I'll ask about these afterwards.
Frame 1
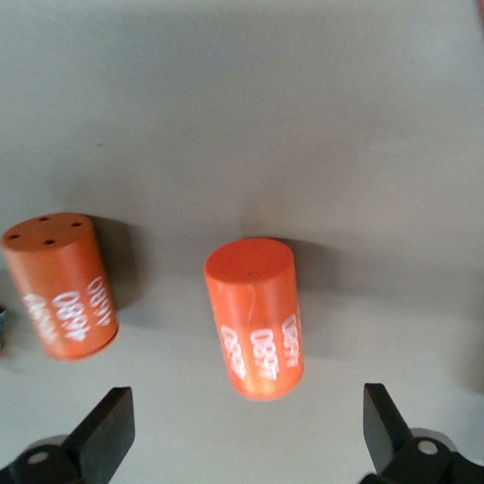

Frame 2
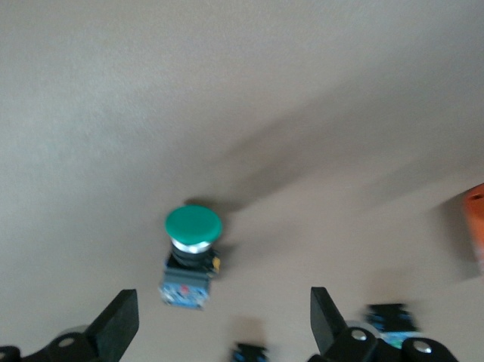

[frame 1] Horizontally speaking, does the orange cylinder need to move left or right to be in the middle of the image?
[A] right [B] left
A
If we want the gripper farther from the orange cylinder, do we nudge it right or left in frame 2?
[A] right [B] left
B
